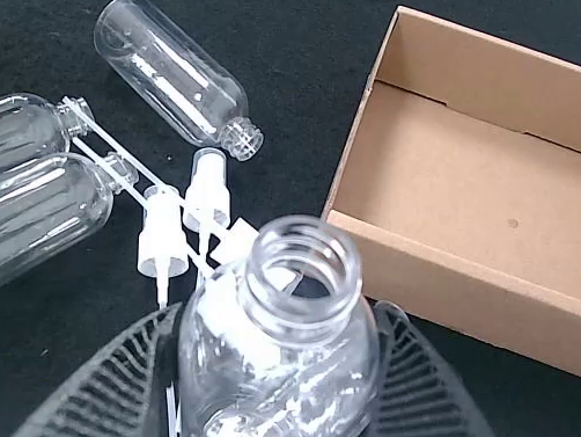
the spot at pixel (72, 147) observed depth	0.261m
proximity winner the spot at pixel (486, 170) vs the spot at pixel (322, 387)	The spot at pixel (322, 387)
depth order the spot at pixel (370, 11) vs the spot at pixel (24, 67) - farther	The spot at pixel (370, 11)
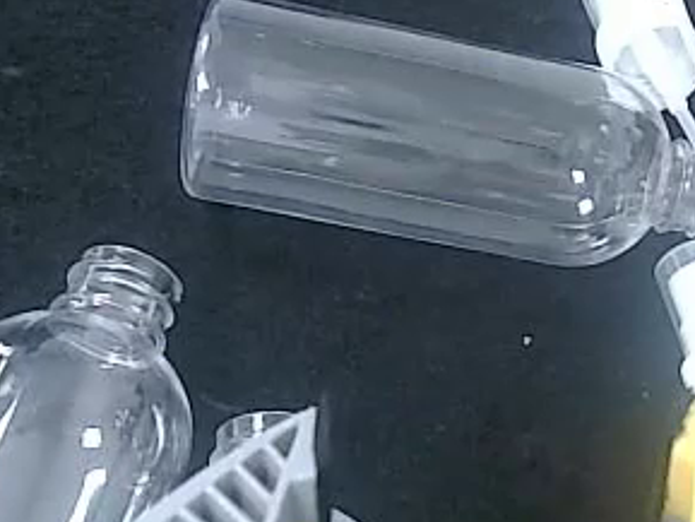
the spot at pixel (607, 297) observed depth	0.239m
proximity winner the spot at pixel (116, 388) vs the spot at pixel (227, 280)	The spot at pixel (116, 388)
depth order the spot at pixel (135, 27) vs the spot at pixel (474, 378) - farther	The spot at pixel (135, 27)
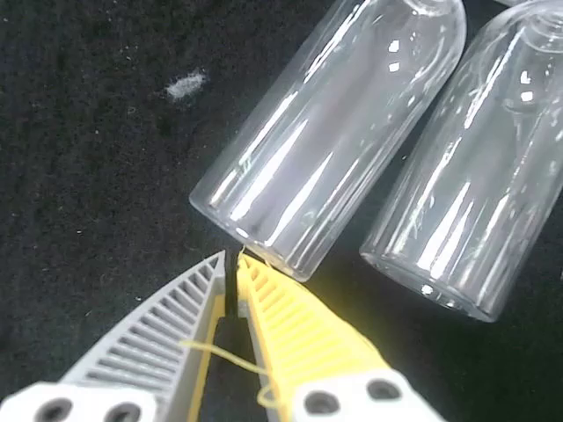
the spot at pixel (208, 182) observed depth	0.138m
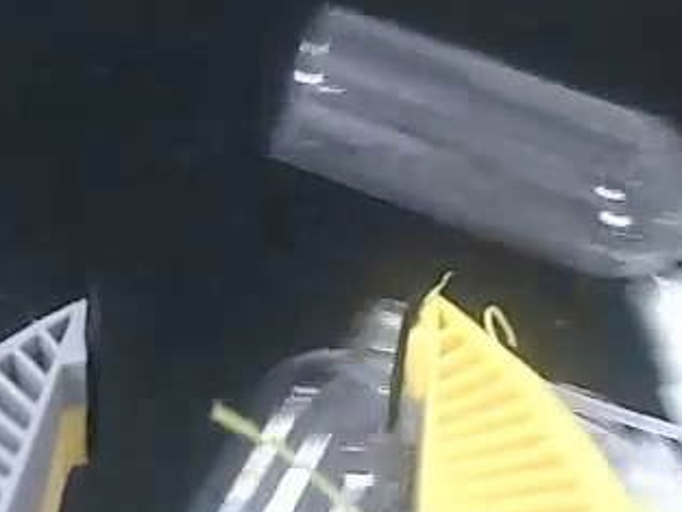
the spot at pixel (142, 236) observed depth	0.237m
